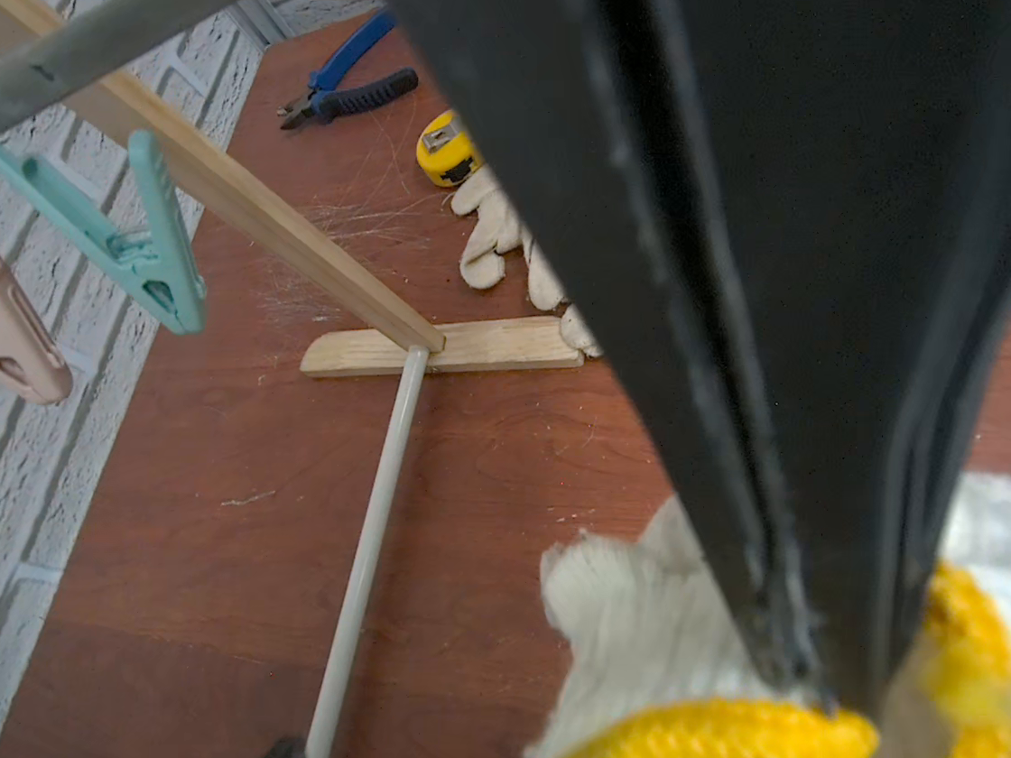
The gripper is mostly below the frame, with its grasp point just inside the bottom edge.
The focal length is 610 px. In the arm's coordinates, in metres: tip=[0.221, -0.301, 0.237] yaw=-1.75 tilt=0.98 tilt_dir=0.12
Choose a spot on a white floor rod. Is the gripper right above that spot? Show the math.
White floor rod: pixel (374, 527)
Going straight down, the gripper lands at: (734, 730)
Error right in the picture ≈ -0.198 m
Error up in the picture ≈ 0.105 m
Picture right, in the arm's axes = (cos(yaw), sin(yaw)) = (cos(-1.75), sin(-1.75)) = (-0.178, -0.984)
Picture up, in the arm's axes = (-sin(yaw), cos(yaw)) = (0.984, -0.178)
Move = error right × picture right + error up × picture up = -0.198 × (-0.178, -0.984) + 0.105 × (0.984, -0.178) = (0.139, 0.176) m
Goal = tip + move = (0.221, -0.301) + (0.139, 0.176) = (0.360, -0.125) m
Length of the move = √(0.139² + 0.176²) = 0.224 m
Lined up (within 0.02 m)? 0.224 ≥ 0.02, so no
